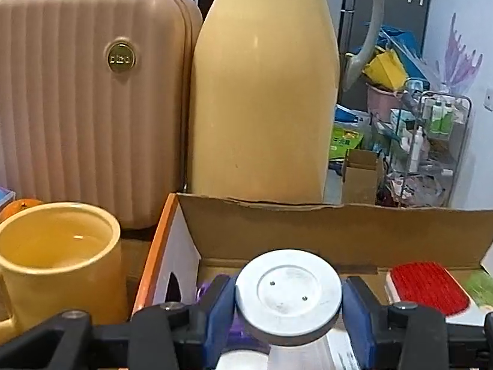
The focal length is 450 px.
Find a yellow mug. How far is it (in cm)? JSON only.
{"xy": [45, 272], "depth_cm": 24.0}
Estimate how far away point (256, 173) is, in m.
0.40
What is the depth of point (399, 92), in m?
2.39
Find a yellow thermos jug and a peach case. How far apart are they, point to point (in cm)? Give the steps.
Yellow thermos jug: at (268, 77), depth: about 37.2 cm
Peach case: at (51, 101), depth: about 36.9 cm
Gap in the image plane: about 20.2 cm
Depth gap = 37.2 - 36.9 = 0.3 cm
Straight-line distance = sqrt(gap in the image plane^2 + depth gap^2) = sqrt(20.2^2 + 0.3^2) = 20.2 cm
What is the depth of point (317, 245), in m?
0.41
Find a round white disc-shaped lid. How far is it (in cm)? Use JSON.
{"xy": [289, 297], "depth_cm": 14.4}
